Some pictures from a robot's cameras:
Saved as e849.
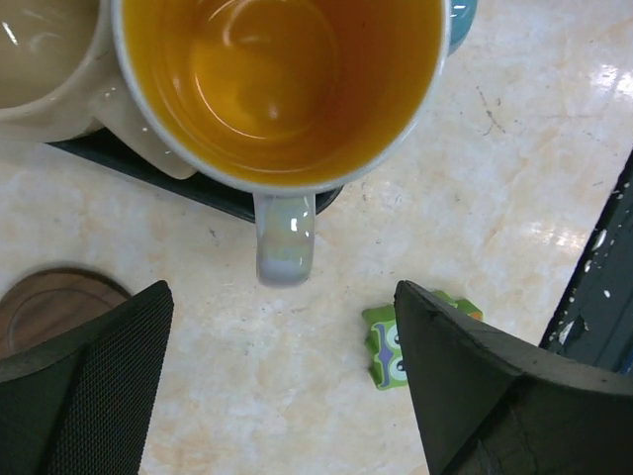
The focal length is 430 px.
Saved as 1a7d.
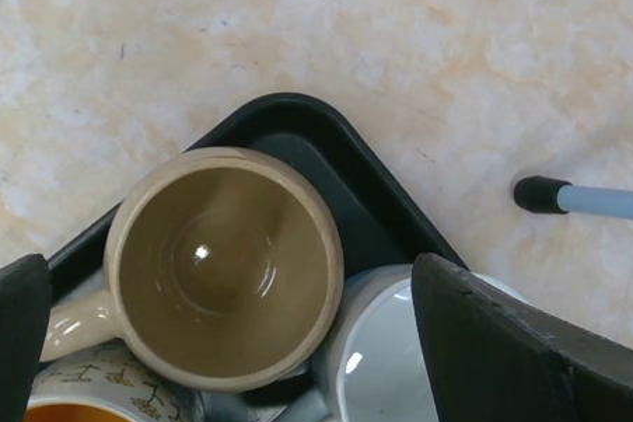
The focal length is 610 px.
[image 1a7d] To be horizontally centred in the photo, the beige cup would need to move right.
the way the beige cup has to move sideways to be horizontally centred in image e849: right.
